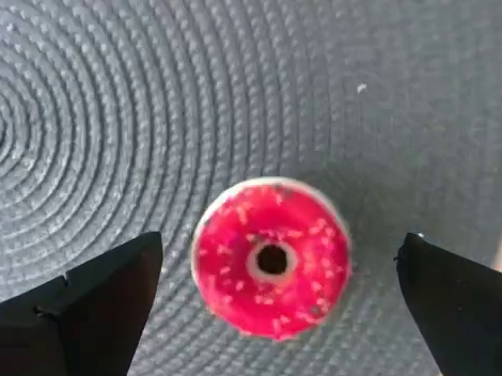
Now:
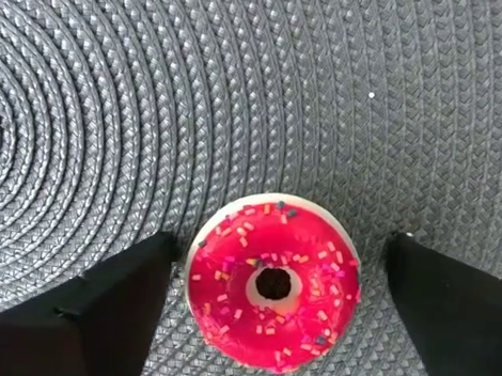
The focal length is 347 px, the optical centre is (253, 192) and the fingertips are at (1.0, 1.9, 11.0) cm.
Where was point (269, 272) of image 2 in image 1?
[270, 251]
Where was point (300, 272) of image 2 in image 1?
[295, 247]
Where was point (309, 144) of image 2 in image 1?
[304, 135]
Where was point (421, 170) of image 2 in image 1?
[409, 157]
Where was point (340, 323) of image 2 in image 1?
[333, 293]
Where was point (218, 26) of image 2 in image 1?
[220, 28]
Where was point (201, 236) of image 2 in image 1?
[206, 216]
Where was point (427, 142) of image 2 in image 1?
[415, 131]
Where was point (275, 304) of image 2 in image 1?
[274, 278]
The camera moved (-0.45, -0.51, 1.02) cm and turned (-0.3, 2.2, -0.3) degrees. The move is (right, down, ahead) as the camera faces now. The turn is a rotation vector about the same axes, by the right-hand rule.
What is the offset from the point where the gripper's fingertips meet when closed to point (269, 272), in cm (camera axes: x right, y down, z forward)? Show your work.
Same point in image 1: (270, 251)
Lens distortion: small
With the camera's turn undone = (270, 251) rotated by (0.3, -2.2, 0.3) degrees = (256, 249)
Disparity in y = 249 − 272 = -23 px
Pixels from centre = 249 − 192 = 57 px
Depth = (focal length × move down − pixels from centre × move ahead) / disparity = (347 × (-0.51) − 57 × 1.02) / (-23) = (-176.97 − 58.14) / (-23) = -235.11 / (-23) = 10.2 cm
Right of the camera = (x − centre x) × depth / focal length = (269 − 253) × 10.2 / 347 = 0.5 cm
Down from the camera = (y − centre y) × depth / focal length = (272 − 192) × 10.2 / 347 = 2.4 cm
From the fingertips = (right, down, depth) − fingertips = (0.5, 2.4, 10.2) − (1.0, 1.9, 11.0) = (-0.5, 0.5, -0.8) cm
Between the fingers? yes
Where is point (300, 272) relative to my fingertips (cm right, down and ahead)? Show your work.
Same point in image 1: (295, 247)
Lens distortion: small
With the camera's turn undone = (295, 247) rotated by (0.3, -2.2, 0.3) degrees = (281, 245)
Disparity in y = 245 − 272 = -27 px
Pixels from centre = 245 − 192 = 53 px
Depth = (focal length × move down − pixels from centre × move ahead) / disparity = (347 × (-0.51) − 53 × 1.02) / (-27) = (-176.97 − 54.06) / (-27) = -231.03 / (-27) = 8.6 cm
Right of the camera = (x − centre x) × depth / focal length = (300 − 253) × 8.6 / 347 = 1.2 cm
Down from the camera = (y − centre y) × depth / focal length = (272 − 192) × 8.6 / 347 = 2.0 cm
From the fingertips = (right, down, depth) − fingertips = (1.2, 2.0, 8.6) − (1.0, 1.9, 11.0) = (0.2, 0.1, -2.4) cm
Between the fingers? yes
